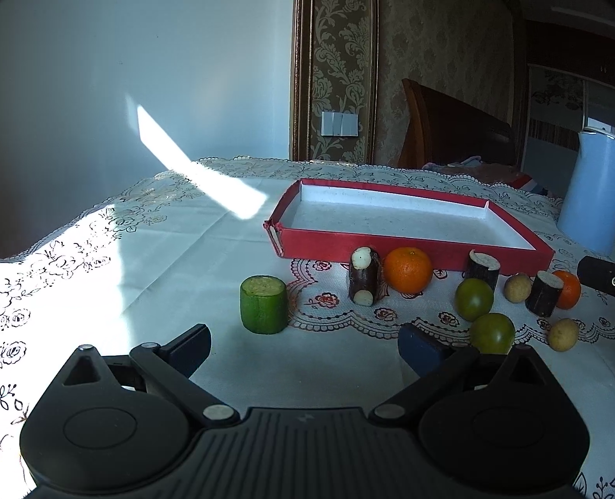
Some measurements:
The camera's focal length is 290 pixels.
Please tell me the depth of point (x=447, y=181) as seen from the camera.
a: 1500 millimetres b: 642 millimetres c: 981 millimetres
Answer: b: 642 millimetres
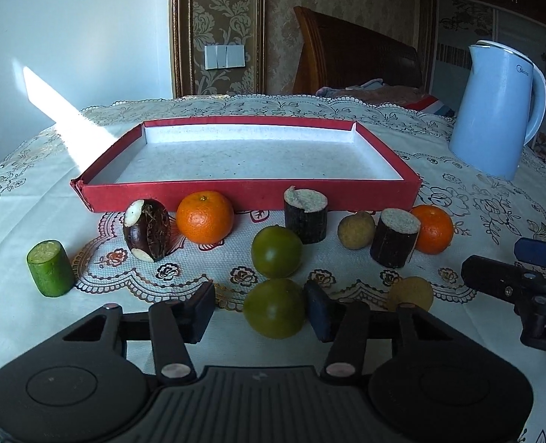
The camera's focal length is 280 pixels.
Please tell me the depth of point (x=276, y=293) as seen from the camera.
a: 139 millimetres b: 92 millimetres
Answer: a: 139 millimetres
